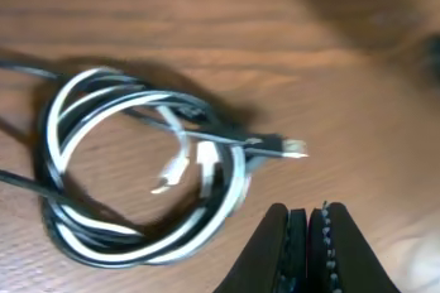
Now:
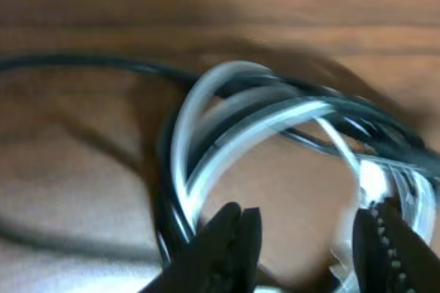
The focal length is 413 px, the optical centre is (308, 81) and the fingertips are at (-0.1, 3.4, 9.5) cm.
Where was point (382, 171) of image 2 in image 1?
[209, 145]
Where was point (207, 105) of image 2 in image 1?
[76, 96]
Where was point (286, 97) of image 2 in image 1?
[135, 92]
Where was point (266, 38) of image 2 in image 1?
[125, 54]
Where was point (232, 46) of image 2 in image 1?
[99, 58]
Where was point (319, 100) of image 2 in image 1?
[160, 94]
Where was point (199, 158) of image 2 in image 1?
[69, 130]
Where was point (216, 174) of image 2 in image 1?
[81, 141]
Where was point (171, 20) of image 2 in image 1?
[53, 40]
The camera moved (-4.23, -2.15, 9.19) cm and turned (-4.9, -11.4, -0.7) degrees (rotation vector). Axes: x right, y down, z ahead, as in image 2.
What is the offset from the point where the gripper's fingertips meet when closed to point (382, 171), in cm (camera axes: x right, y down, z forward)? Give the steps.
Same point in image 1: (209, 145)
Lens distortion: small
With the camera's turn undone = (209, 145) rotated by (4.9, 11.4, 0.7) degrees = (293, 107)
Shift in x = 293 - 382 = -89 px
Pixels from centre = 293 - 308 = -15 px
Depth = (focal length · move right - pixels from centre · move ahead) / shift = (413 · (-4.23) - (-15) · 9.19) / (-89) = (-1746.99 - (-137.85)) / (-89) = -1609.14 / (-89) = 18.1 cm
Right of the camera = (x - centre x) · depth / focal length = (382 - 308) · 18.1 / 413 = 3.2 cm
Down from the camera = (y - centre y) · depth / focal length = (171 - 81) · 18.1 / 413 = 3.9 cm
From the fingertips = (right, down, depth) - fingertips = (3.2, 3.9, 18.1) - (-0.1, 3.4, 9.5) = (3.3, 0.5, 8.6) cm
Between the fingers? no
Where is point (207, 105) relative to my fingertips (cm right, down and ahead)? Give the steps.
Same point in image 1: (76, 96)
Lens distortion: small
With the camera's turn undone = (76, 96) rotated by (4.9, 11.4, 0.7) degrees = (174, 59)
Shift in y = 59 - 105 = -46 px
Pixels from centre = 59 - 81 = -22 px
Depth = (focal length · move down - pixels from centre · move ahead) / shift = (413 · (-2.15) - (-22) · 9.19) / (-46) = (-887.95 - (-202.18)) / (-46) = -685.77 / (-46) = 14.9 cm
Right of the camera = (x - centre x) · depth / focal length = (207 - 308) · 14.9 / 413 = -3.6 cm
Down from the camera = (y - centre y) · depth / focal length = (105 - 81) · 14.9 / 413 = 0.9 cm
From the fingertips = (right, down, depth) - fingertips = (-3.6, 0.9, 14.9) - (-0.1, 3.4, 9.5) = (-3.5, -2.5, 5.4) cm
Between the fingers? no
